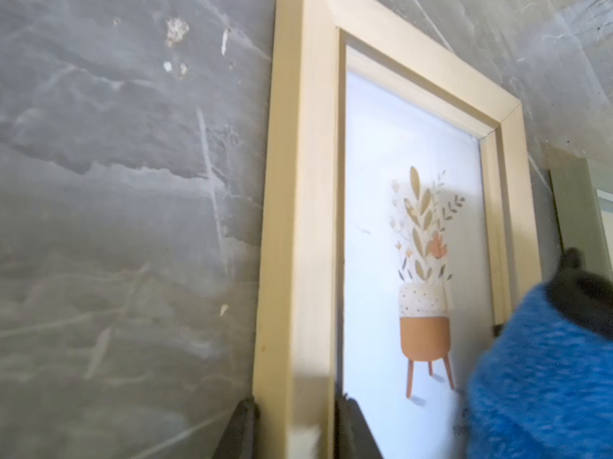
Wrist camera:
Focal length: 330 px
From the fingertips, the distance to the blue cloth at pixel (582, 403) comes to 8.2 centimeters.
